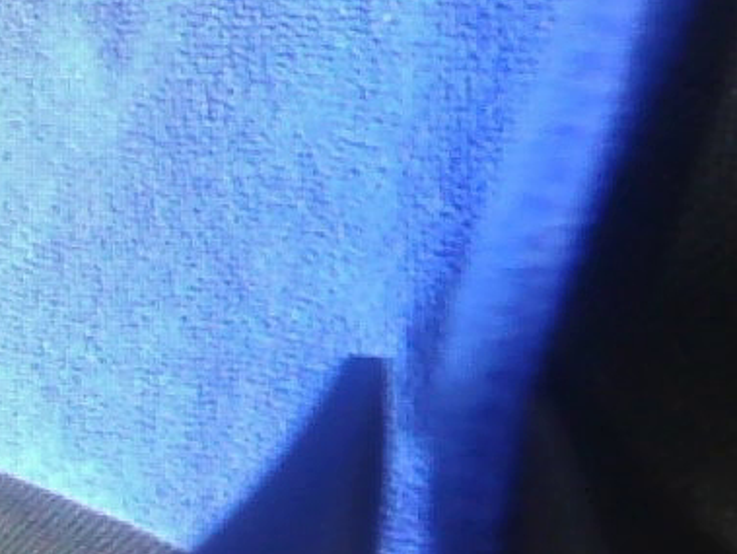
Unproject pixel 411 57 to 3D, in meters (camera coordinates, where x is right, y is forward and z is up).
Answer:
(0.005, 0.120, 0.027)

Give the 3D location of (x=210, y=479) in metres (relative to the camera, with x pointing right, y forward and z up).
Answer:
(-0.023, 0.153, -0.030)

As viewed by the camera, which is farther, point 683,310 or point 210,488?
point 210,488

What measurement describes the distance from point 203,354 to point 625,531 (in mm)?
81

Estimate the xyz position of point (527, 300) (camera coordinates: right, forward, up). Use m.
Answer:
(0.019, 0.113, -0.003)

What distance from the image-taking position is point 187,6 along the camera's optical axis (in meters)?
0.13

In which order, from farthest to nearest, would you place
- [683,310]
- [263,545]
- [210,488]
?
[210,488] → [683,310] → [263,545]

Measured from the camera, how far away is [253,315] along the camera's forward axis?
5.56 inches

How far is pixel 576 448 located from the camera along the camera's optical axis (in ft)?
0.30

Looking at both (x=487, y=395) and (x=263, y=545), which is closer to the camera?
(x=263, y=545)

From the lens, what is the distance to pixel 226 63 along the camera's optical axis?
134mm

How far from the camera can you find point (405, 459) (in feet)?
0.39

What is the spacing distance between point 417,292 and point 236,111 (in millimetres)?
37

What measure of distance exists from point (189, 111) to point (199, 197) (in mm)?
12

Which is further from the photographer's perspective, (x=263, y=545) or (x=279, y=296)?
(x=279, y=296)

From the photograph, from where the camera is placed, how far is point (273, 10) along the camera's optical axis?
12.8cm

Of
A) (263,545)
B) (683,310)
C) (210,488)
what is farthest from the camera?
(210,488)

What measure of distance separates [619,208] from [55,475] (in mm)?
110

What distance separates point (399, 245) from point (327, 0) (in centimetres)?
3.3

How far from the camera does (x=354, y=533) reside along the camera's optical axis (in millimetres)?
81

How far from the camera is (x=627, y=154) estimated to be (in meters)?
0.11

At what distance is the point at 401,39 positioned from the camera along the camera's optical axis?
0.12 meters

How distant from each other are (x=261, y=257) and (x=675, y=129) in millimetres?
61
